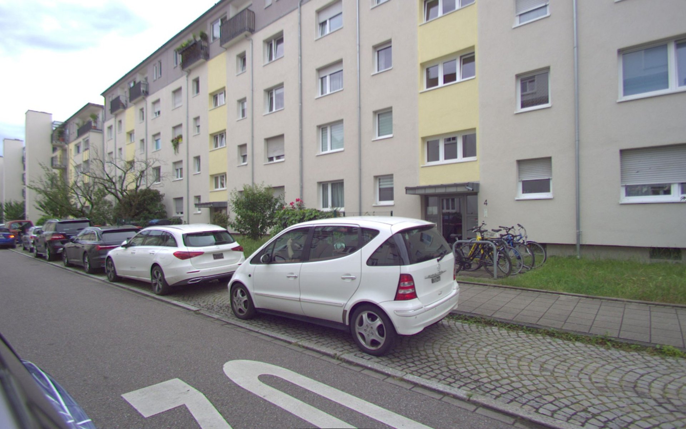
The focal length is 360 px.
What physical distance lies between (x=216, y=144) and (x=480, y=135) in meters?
17.6

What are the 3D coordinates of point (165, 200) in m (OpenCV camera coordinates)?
(-13.97, -0.99, 28.89)

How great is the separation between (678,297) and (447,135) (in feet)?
29.3

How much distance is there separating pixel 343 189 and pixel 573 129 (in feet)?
29.2

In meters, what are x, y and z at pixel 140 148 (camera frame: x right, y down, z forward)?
(-18.01, -5.72, 32.60)

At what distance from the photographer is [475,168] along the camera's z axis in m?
12.3

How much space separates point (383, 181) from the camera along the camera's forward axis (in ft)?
50.0

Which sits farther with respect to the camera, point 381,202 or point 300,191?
point 300,191

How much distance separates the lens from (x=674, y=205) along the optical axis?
9050mm

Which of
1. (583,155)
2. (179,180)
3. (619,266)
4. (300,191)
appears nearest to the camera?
(619,266)

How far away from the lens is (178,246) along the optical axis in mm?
7460

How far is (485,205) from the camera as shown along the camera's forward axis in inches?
477

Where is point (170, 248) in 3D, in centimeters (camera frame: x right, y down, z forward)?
(-356, 72, 761)

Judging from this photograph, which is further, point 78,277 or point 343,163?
point 343,163

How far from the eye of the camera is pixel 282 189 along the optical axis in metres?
19.5

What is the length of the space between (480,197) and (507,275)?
16.9 feet

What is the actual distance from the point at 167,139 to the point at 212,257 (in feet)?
80.7

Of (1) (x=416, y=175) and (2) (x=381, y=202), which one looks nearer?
(1) (x=416, y=175)

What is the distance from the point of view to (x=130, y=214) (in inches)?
1002

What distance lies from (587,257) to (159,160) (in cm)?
2976

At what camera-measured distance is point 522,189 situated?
11.6 meters

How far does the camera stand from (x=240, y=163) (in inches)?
874

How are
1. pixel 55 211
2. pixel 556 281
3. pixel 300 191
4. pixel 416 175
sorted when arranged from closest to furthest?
pixel 556 281
pixel 416 175
pixel 300 191
pixel 55 211
